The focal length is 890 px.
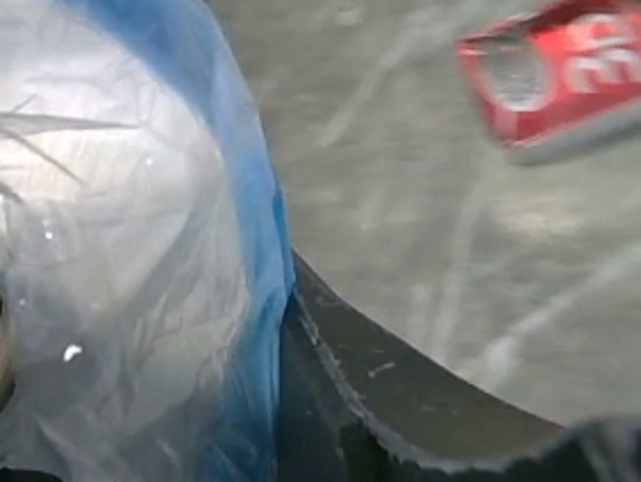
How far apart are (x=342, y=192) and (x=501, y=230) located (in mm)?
78

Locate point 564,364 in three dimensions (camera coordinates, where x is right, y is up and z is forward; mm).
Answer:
(106, -53, 427)

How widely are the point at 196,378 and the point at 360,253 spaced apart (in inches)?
13.34

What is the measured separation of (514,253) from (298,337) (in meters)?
0.345

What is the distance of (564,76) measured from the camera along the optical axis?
1.295 feet

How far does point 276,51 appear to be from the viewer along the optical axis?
0.473m

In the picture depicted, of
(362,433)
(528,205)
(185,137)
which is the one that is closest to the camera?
(362,433)

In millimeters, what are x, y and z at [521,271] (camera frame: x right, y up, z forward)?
(90, -13, 434)

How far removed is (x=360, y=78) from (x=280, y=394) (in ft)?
1.176

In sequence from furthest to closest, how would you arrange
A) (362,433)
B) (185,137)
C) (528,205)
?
(528,205), (185,137), (362,433)

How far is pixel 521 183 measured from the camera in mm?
435

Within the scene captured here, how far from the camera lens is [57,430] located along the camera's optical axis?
0.116 metres

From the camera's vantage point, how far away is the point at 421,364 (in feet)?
0.306

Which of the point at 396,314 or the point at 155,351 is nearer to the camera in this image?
the point at 155,351

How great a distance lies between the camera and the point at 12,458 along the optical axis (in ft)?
0.380

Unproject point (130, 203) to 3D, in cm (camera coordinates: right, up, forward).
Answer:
(-2.5, 0.5, 11.7)

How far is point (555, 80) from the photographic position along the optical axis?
39.6cm

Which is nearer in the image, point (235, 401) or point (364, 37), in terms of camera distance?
point (235, 401)

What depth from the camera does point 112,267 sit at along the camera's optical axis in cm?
11.7

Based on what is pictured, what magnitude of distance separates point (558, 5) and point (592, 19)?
1.5cm

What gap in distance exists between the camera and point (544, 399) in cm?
42.9

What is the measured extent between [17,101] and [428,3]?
364 millimetres
